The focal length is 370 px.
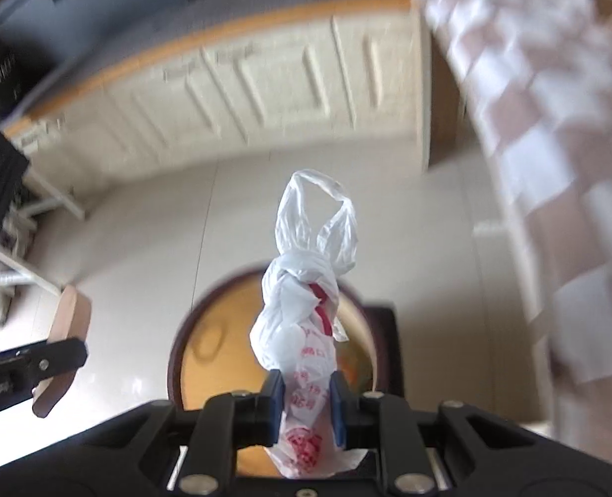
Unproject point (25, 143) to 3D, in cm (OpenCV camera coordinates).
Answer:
(-105.8, -43.3, 106.4)

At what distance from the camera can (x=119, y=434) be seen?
0.225 feet

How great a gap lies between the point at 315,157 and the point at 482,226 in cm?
54.8

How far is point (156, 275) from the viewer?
3.556 ft

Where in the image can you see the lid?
[69,326]

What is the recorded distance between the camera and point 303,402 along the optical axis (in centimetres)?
12.0

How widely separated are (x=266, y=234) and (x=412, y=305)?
452 mm

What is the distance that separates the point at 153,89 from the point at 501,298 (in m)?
1.10

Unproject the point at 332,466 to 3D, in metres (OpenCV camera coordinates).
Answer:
(0.009, 0.074, 0.110)

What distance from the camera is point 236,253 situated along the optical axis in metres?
1.05

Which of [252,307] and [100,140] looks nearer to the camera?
[252,307]

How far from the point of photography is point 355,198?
1.04 m

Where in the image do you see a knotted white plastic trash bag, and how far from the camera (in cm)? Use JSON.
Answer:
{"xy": [302, 311], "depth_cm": 14.2}

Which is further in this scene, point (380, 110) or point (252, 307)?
point (380, 110)

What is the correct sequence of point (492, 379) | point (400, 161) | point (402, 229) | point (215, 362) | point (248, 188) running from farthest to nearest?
point (248, 188) → point (400, 161) → point (402, 229) → point (492, 379) → point (215, 362)

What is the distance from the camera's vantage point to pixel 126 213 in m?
1.26

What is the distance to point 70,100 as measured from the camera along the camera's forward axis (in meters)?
0.91

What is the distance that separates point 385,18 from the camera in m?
0.75

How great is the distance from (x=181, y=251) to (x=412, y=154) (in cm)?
76.5
